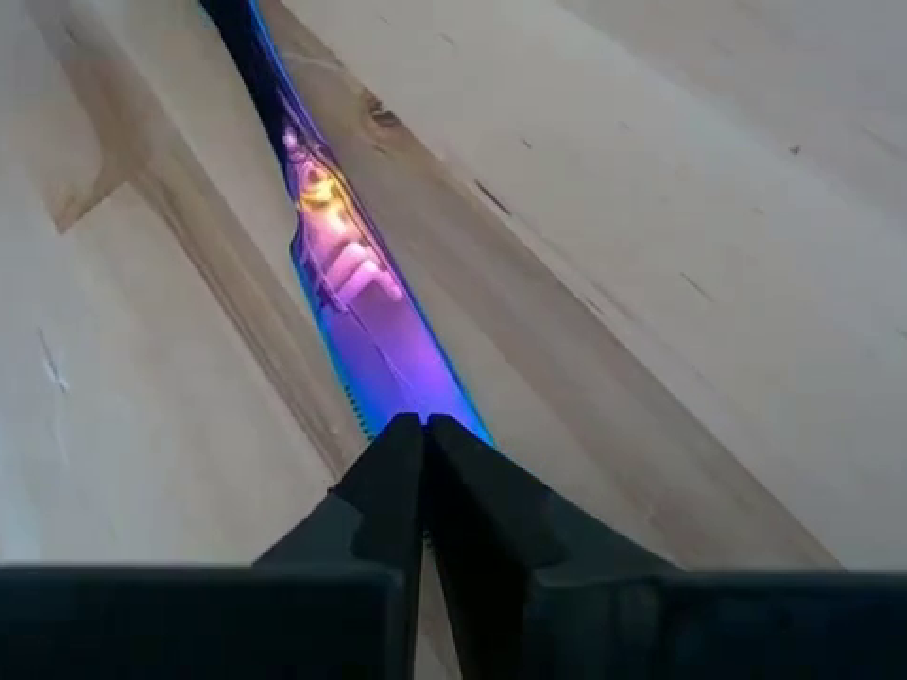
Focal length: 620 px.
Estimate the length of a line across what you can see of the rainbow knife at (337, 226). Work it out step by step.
Actual size ≈ 1.8 cm
Opposite edges: (291, 252), (366, 211)
Size in pixels = √((366 − 291)² + (252 − 211)²) = 85 px
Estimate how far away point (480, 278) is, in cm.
12.2
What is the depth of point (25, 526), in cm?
13.9
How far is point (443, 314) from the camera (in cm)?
12.2
